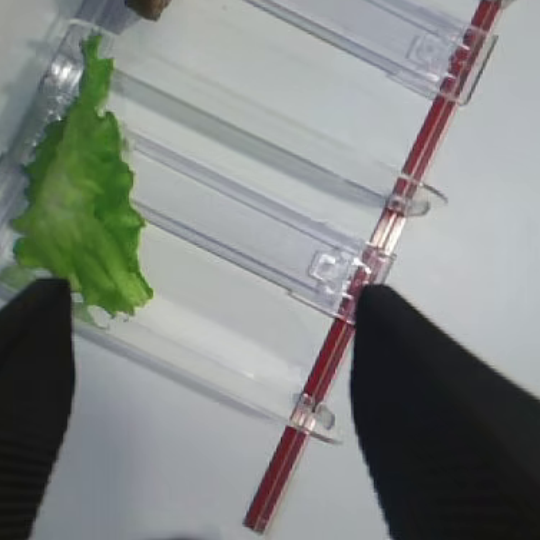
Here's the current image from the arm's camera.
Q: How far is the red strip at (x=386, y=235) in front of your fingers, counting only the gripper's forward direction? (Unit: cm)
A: Approx. 19.7 centimeters
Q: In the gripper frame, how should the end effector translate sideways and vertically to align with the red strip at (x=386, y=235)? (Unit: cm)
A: 8.0 centimeters to the right; 8.3 centimeters down
